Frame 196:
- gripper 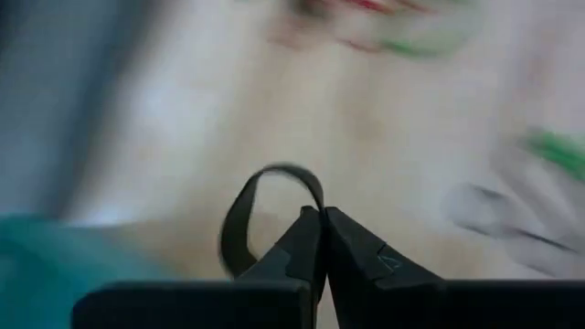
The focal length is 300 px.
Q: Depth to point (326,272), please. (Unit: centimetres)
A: approx. 9.4 centimetres
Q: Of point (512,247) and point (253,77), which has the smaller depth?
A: point (512,247)
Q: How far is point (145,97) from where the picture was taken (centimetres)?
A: approx. 30.5 centimetres
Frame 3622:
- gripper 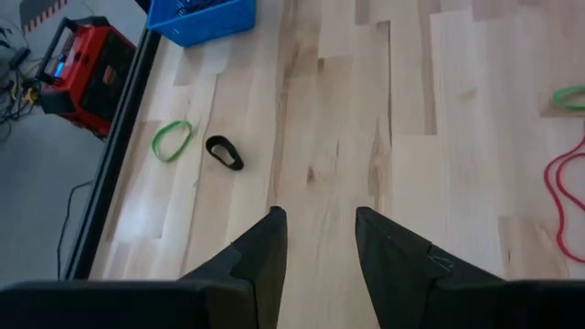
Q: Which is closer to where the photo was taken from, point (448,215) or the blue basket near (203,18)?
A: point (448,215)
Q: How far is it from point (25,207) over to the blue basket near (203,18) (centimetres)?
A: approx. 203.0 centimetres
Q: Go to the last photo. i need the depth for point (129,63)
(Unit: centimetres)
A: approx. 159.5 centimetres
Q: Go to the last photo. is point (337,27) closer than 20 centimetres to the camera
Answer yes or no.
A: no
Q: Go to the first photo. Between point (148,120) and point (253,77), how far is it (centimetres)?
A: approx. 11.9 centimetres
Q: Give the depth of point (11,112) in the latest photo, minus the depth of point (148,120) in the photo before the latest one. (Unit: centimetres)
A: 180.5 centimetres
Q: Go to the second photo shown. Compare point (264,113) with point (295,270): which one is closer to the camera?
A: point (295,270)
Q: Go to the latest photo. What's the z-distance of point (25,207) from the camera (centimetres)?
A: approx. 172.6 centimetres
